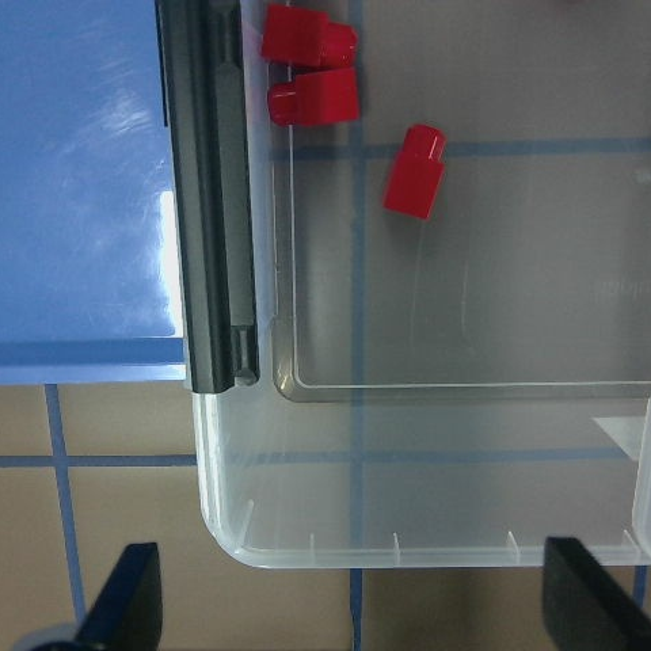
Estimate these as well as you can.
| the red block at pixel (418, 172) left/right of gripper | right |
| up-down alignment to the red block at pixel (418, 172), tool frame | up 5.0 inches |
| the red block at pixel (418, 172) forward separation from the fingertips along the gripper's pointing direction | 10.0 inches |
